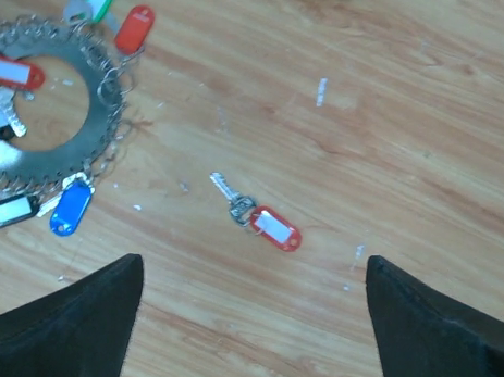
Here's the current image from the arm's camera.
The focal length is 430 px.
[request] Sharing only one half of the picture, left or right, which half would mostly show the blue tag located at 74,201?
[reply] left
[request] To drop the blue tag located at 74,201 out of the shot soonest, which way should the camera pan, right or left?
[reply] right
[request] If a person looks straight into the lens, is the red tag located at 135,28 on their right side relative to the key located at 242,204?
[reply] yes
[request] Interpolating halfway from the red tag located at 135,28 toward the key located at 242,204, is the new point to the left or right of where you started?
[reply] right
